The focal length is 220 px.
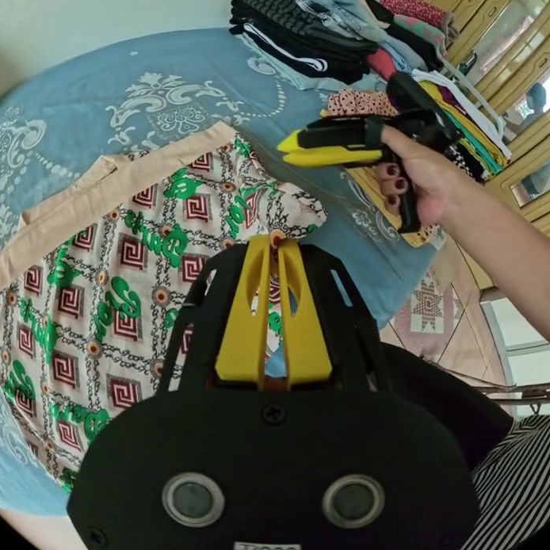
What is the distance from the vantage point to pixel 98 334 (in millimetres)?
197

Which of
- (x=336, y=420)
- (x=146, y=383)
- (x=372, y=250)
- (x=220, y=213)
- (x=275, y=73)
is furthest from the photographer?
(x=275, y=73)

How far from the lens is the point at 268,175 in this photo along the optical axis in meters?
0.315

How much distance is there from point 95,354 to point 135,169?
0.835ft

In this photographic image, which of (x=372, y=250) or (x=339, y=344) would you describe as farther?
(x=372, y=250)

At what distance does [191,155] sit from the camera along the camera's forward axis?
0.957 feet

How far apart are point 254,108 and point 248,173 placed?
202 millimetres

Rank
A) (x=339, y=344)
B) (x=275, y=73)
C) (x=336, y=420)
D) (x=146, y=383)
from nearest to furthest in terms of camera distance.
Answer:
(x=336, y=420)
(x=339, y=344)
(x=146, y=383)
(x=275, y=73)

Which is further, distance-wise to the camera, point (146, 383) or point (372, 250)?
point (372, 250)

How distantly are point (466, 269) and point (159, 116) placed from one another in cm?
201.7

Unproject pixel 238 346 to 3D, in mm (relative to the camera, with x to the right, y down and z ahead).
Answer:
(-12, 24, 72)

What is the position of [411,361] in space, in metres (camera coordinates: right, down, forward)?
(0.203, 0.136, 0.286)

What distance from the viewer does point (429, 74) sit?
0.356m

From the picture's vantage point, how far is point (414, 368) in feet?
0.913

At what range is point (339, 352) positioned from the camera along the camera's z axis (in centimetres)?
7.0

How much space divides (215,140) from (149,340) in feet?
1.017

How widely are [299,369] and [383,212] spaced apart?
384mm

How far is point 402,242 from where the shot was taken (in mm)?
376

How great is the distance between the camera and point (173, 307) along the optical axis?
237 millimetres

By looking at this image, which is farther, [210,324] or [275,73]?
[275,73]

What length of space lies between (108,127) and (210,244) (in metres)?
0.314

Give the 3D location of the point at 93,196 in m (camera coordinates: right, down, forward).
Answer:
(-0.259, -0.101, 0.237)

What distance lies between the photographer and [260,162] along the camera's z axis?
322 mm
